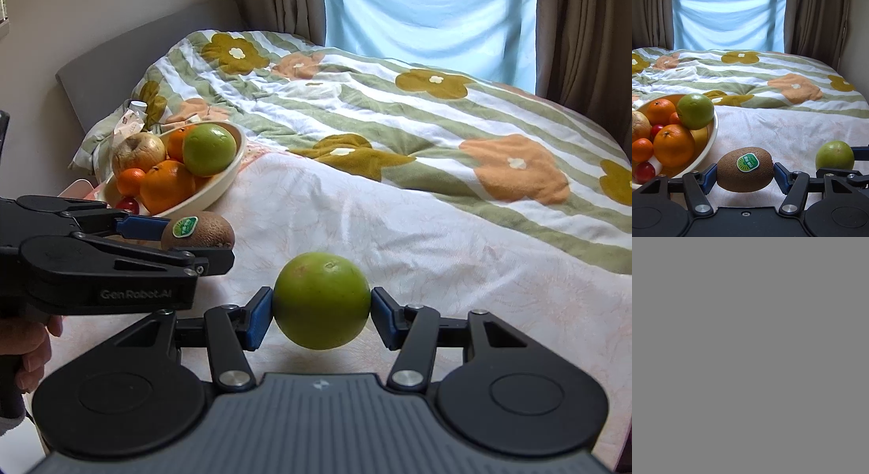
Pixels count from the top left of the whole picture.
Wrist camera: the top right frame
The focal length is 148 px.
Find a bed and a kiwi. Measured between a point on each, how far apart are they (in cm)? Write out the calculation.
Bed: pixel (789, 133), depth: about 24.3 cm
Kiwi: pixel (745, 169), depth: about 13.4 cm
Gap in the image plane: about 8.0 cm
Depth gap = 24.3 - 13.4 = 10.9 cm
Total distance = sqrt(gap in the image plane^2 + depth gap^2) = sqrt(8.0^2 + 10.9^2) = 13.5 cm
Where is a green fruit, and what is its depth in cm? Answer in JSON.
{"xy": [696, 110], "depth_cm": 18.6}
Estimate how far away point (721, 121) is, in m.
0.261
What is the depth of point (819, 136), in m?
0.242
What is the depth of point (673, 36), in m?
1.139
